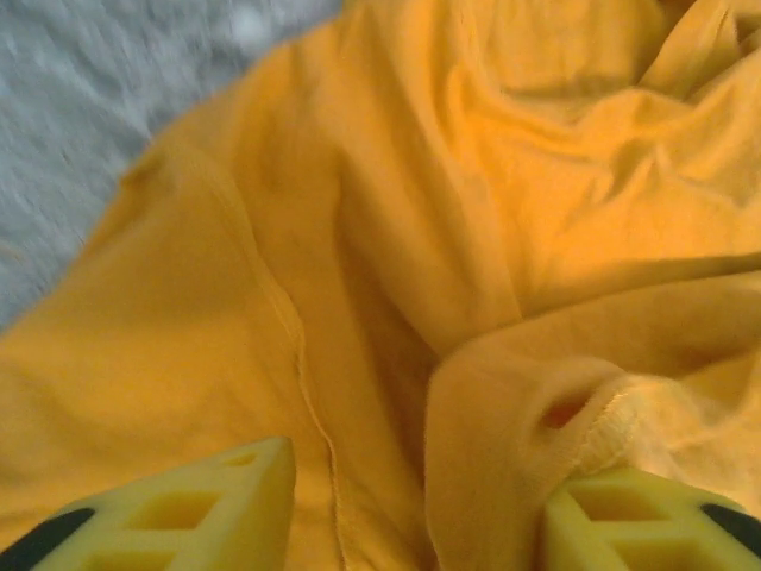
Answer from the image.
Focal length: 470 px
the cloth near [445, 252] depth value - 0.170 m.
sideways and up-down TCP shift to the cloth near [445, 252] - Right 0.019 m / up 0.009 m.
